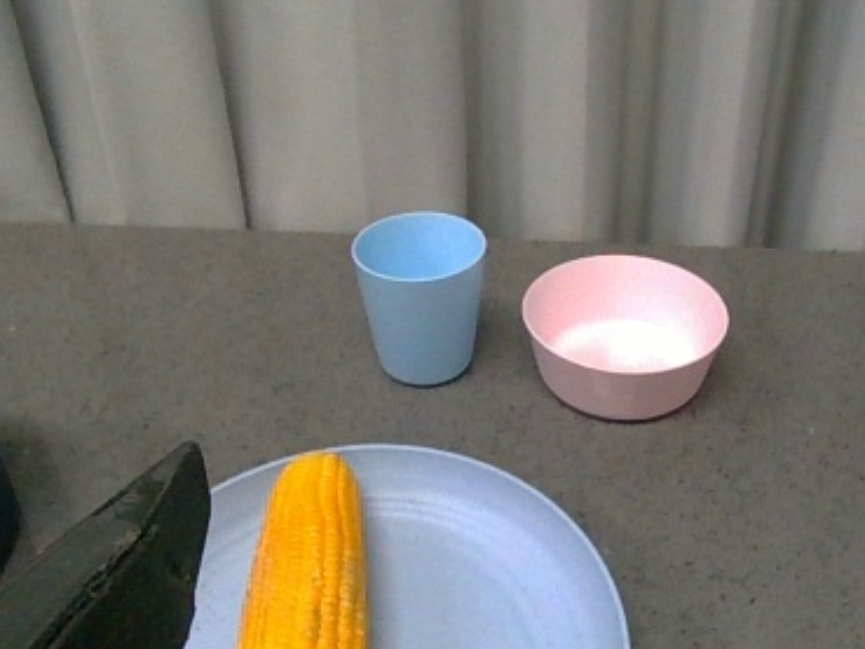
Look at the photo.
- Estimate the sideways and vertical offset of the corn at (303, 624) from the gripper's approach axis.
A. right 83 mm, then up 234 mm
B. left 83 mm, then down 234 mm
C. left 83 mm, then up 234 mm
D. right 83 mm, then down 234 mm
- B.
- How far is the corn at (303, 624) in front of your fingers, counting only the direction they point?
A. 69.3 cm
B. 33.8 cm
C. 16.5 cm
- C.
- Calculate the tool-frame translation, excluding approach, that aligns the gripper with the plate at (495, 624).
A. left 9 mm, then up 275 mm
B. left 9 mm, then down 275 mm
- B.
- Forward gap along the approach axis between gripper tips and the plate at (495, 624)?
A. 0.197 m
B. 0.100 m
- A.
